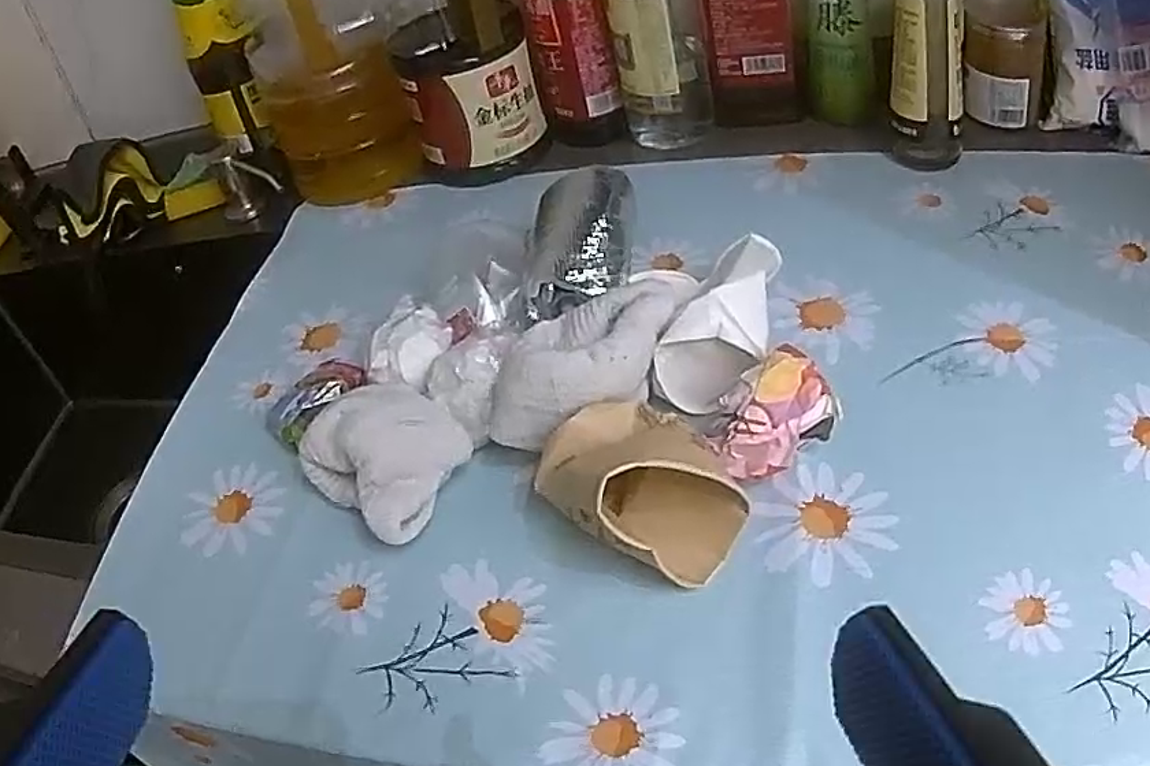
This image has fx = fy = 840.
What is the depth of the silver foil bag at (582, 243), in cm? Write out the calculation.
Actual span ≈ 5.7 cm
Opposite edges: (528, 240), (631, 247)
Span in the image = √((631 - 528)² + (247 - 240)²) = 103 px
Depth = focal length · actual span / span in the image = 840 · 5.7 / 103 = 46.5 cm
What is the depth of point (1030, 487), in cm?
32.4
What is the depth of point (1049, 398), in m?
0.352
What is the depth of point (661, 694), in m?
0.314
